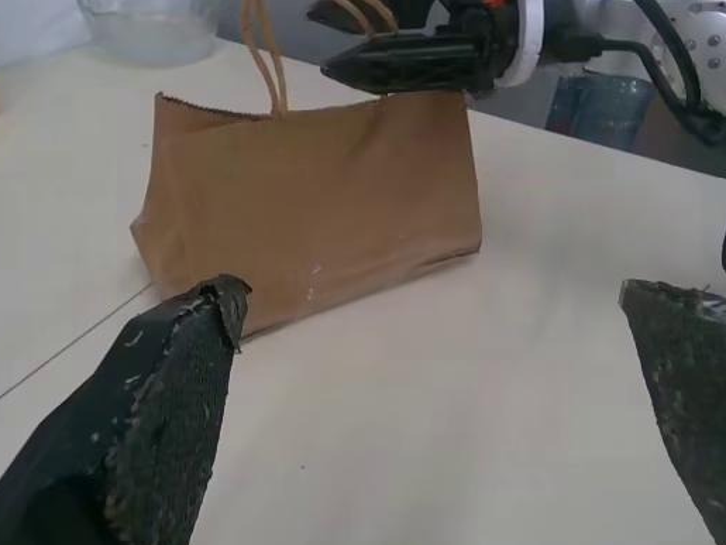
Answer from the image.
- measured distance the bag at column 310, row 198 to the spot at pixel column 23, row 376: 0.178 m.
- camera-to-spot at pixel column 119, row 383 distance: 0.066 m.
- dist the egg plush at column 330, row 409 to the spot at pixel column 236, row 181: Not in this picture.
- the spot at pixel column 162, row 115 depth: 0.264 m.
